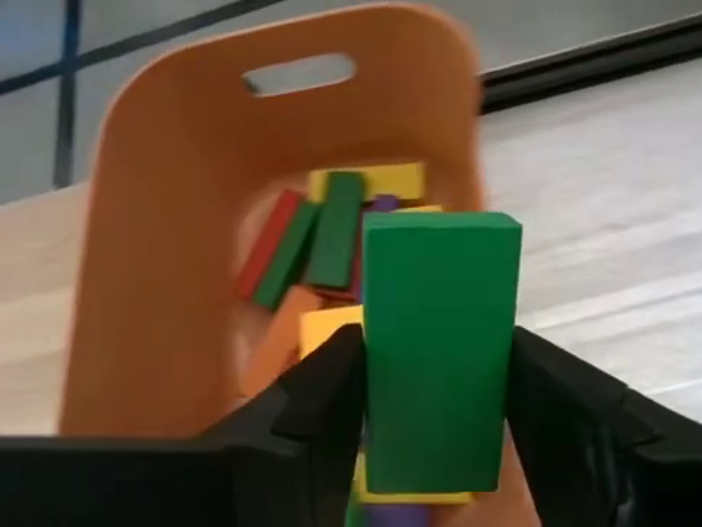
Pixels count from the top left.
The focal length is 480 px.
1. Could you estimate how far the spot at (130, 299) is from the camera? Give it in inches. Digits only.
9.6
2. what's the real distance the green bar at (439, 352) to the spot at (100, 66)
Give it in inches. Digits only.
74.8
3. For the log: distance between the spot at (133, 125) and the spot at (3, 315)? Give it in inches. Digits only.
8.7
